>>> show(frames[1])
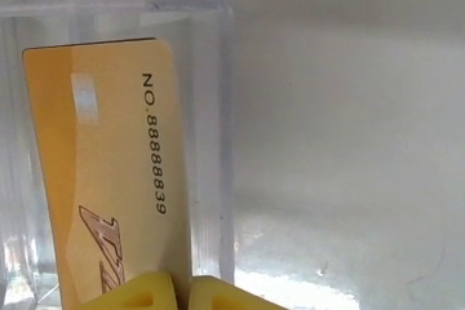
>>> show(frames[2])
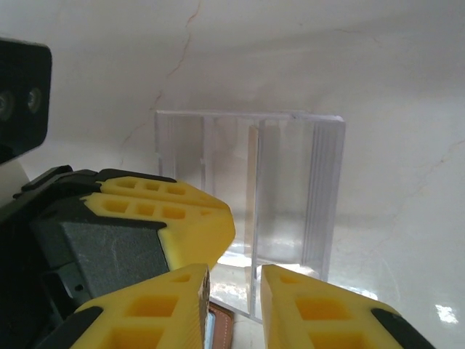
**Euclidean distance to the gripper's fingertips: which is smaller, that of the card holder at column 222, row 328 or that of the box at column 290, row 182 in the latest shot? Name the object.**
box

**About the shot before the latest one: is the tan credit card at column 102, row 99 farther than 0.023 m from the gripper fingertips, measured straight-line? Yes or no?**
yes

